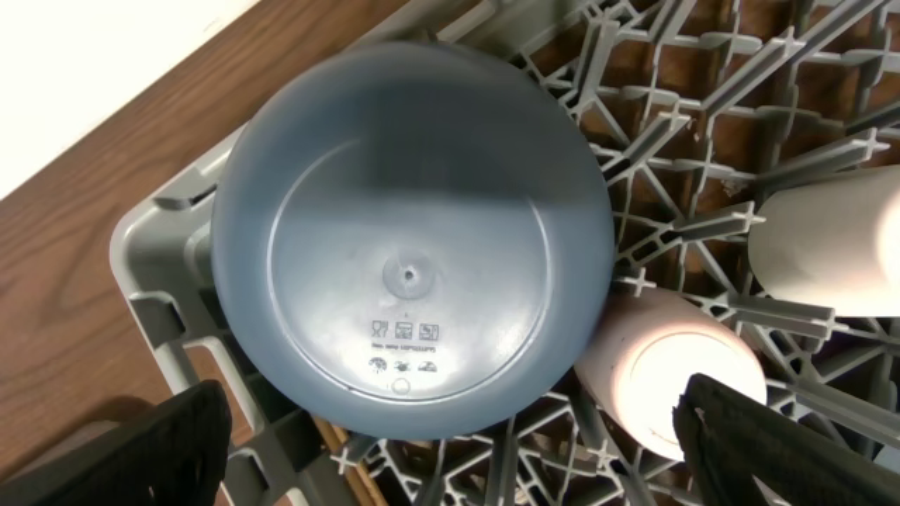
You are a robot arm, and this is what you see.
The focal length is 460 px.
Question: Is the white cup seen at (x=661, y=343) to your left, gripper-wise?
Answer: Nope.

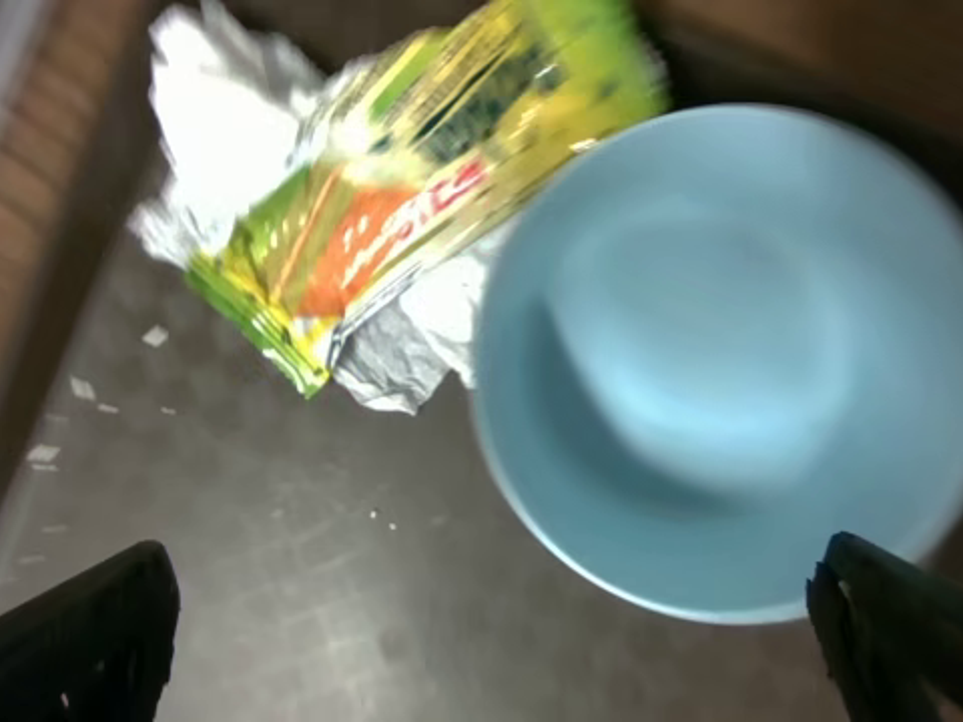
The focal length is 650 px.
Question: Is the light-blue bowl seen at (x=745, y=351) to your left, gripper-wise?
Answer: Nope.

